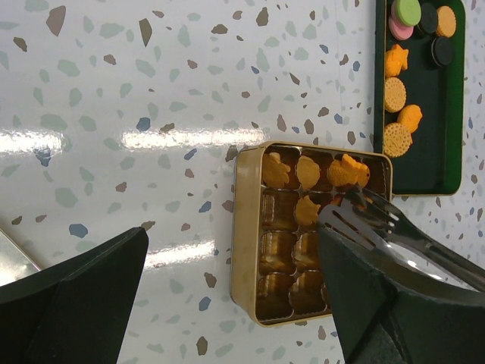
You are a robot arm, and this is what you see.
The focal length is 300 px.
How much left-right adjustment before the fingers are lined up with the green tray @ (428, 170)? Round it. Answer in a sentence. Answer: I'd say 0.30 m to the right.
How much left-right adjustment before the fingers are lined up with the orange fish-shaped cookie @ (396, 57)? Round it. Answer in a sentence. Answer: I'd say 0.22 m to the right.
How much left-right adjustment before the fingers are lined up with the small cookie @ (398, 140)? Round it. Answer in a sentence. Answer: I'd say 0.22 m to the right.
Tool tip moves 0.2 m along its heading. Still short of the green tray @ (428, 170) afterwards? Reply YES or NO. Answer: YES
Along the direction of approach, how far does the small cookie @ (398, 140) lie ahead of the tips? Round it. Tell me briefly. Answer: Approx. 0.24 m.
